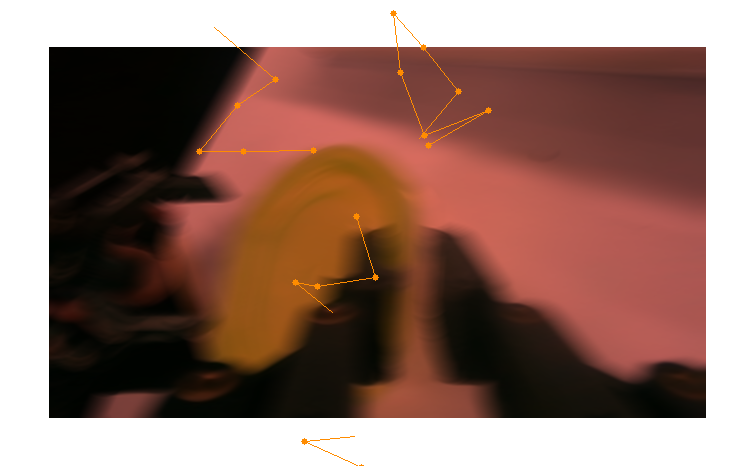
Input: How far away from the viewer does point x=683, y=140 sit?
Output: 0.121 m.
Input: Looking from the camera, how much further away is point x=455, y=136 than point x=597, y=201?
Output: 0.057 m.
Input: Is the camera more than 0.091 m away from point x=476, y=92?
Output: Yes.
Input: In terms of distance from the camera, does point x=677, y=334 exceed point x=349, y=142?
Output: No.
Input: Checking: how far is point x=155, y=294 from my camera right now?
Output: 0.287 m.
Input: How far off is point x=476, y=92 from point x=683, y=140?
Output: 0.095 m.
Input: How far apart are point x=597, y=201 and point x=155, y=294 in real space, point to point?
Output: 0.312 m.
